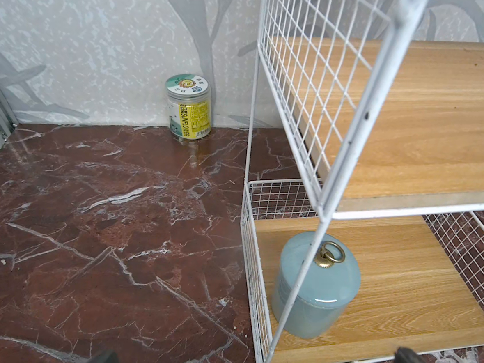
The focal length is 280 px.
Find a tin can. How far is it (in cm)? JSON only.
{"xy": [188, 87], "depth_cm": 49.6}
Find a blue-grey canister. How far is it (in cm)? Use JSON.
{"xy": [331, 286], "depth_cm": 25.9}
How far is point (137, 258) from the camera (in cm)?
36.8
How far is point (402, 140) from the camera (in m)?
0.151
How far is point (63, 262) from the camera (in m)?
0.353
